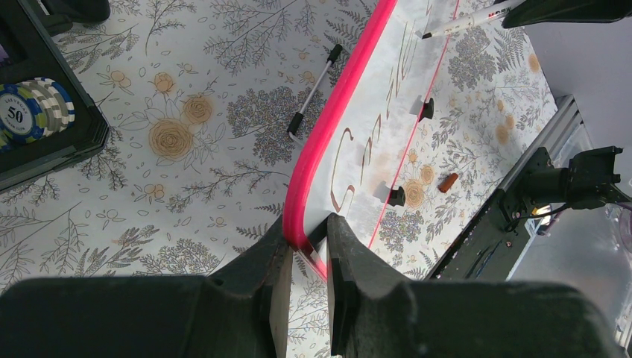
Measured sideways from the fingers, the position of the white marker is 112 mm to the right.
Straight-line range from the fingertips to the flowery cloth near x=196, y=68: 255 mm.
The image puts the white marker at a depth of 225 mm.
